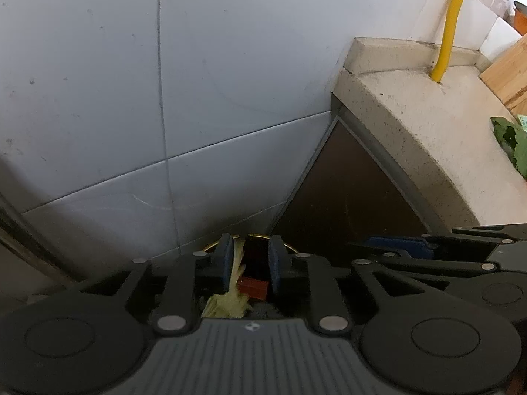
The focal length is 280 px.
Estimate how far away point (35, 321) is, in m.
0.048
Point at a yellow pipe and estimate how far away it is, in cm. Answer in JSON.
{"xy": [452, 13], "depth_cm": 26.1}
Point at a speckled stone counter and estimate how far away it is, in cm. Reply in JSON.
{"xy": [415, 127], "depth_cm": 24.9}
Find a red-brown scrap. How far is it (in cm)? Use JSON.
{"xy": [253, 286], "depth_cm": 49.4}
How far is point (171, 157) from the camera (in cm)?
26.3
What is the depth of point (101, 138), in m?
0.196
